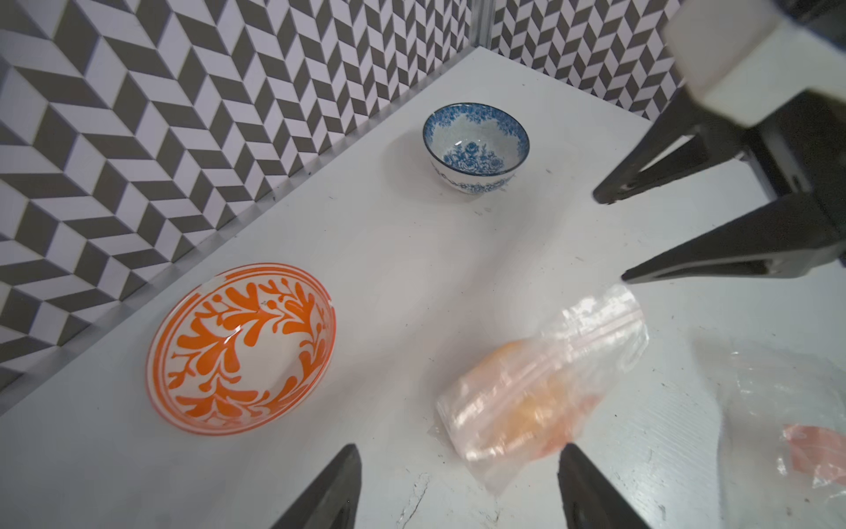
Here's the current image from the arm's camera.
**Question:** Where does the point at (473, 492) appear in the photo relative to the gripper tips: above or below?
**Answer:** below

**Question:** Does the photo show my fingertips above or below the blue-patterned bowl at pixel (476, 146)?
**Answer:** below

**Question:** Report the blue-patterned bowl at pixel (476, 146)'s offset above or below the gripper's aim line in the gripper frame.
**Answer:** up: 0.057 metres

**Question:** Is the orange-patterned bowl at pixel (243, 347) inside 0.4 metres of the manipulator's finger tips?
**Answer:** yes

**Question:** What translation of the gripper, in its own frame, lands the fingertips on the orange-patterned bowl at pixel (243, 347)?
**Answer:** left: 0.169 metres / down: 0.076 metres / forward: 0.137 metres

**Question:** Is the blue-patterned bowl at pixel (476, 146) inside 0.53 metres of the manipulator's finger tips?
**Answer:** yes

